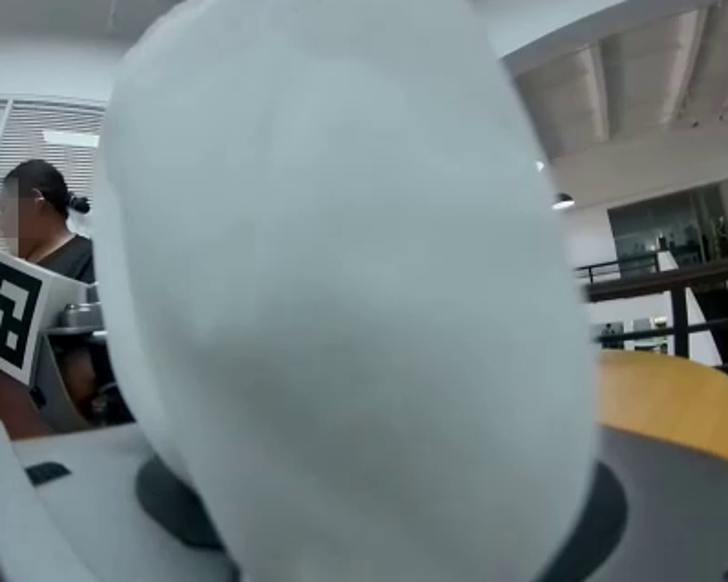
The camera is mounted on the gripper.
(1) Tell me the distance from the viewpoint to pixel 611,319. [feet] Digits only.
Solution: 13.8
(2) Find the distance between pixel 578,253 and the camera. [feet] Digits only.
Solution: 15.6
(3) So how far away from us is pixel 600,125 in this picture? [feet] Digits only.
Solution: 10.8
(4) Depth difference? pixel 567,191 vs. pixel 551,90. [feet] Digits only.
Solution: 6.0
